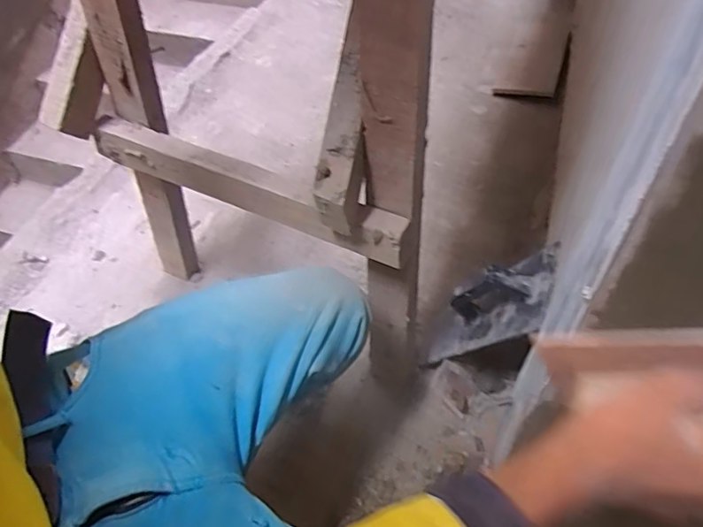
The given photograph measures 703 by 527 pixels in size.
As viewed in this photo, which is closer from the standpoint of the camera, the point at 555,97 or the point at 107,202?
the point at 107,202

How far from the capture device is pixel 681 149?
231mm

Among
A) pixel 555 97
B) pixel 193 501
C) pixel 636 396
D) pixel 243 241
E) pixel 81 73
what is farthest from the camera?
pixel 555 97

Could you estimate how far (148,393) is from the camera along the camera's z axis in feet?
1.567

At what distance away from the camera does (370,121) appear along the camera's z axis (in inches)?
20.62

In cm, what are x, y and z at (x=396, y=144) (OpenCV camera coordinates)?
(4.4, -11.6, 52.8)

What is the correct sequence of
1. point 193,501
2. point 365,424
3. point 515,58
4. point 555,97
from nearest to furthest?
1. point 193,501
2. point 365,424
3. point 555,97
4. point 515,58

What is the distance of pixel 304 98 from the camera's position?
4.182 ft

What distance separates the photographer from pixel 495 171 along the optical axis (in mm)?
1098

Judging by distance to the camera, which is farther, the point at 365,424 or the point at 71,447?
the point at 365,424

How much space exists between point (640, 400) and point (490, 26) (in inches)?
56.88

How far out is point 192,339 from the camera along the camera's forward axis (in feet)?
1.681

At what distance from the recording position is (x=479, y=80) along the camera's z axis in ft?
4.338

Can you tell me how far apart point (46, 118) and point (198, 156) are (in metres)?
0.195

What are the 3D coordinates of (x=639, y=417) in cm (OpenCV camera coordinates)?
(15.4, 8.3, 29.0)

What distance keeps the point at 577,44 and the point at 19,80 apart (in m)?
1.932

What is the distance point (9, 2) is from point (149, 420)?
82.64 inches

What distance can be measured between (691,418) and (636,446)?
3.1cm

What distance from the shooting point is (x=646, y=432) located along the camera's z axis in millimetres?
285

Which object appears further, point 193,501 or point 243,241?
point 243,241

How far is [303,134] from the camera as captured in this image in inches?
46.09

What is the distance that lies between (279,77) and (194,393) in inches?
40.07

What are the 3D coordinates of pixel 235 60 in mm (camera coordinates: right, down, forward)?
(-294, -518, 1378)
